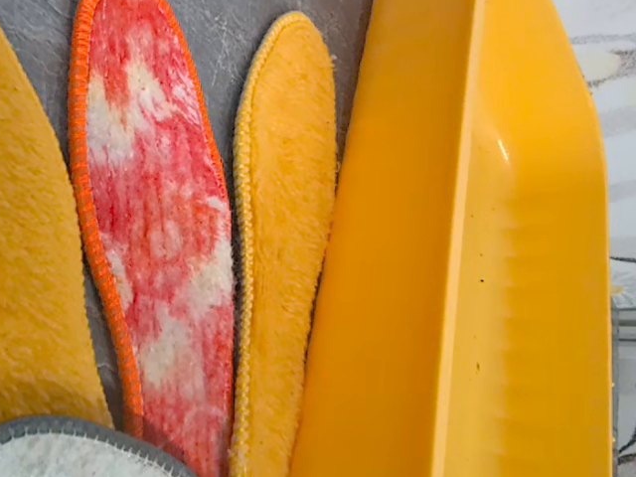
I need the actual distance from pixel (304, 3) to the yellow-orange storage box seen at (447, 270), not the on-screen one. Around 14.6 cm
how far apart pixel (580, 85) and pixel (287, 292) Around 30.7 cm
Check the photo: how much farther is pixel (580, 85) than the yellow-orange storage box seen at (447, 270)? Around 22.6 cm
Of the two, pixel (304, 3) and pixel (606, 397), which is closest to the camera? Pixel (304, 3)
